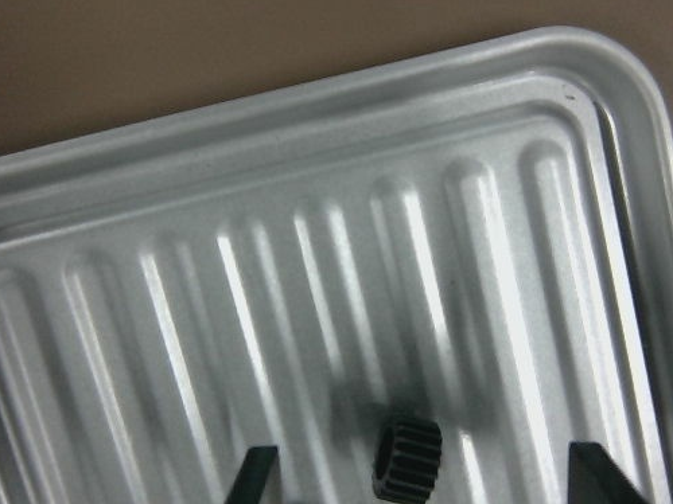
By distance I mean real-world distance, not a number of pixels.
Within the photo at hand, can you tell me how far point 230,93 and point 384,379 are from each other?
0.087 meters

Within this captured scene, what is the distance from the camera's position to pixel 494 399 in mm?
171

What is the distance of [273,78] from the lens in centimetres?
16.5

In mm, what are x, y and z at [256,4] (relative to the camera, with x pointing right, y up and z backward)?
(-21, 64, -162)

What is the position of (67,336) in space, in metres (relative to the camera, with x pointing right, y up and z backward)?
(-0.071, -0.023, -0.171)

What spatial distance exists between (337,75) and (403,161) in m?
0.028

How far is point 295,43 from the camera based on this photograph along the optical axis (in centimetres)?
16.4

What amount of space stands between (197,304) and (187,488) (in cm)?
5.2

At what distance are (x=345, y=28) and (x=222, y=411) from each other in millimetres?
108

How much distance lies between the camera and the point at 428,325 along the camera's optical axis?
16.9 centimetres

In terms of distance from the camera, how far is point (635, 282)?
6.63 inches

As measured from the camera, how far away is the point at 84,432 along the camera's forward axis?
0.174 meters

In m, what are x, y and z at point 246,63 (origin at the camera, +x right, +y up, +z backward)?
(-0.023, 0.049, -0.165)

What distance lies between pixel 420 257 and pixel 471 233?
1.5 cm

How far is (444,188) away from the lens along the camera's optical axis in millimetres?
165

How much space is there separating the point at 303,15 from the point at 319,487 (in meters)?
0.128

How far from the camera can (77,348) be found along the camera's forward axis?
17.1 cm

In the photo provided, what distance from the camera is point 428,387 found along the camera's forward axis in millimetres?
171
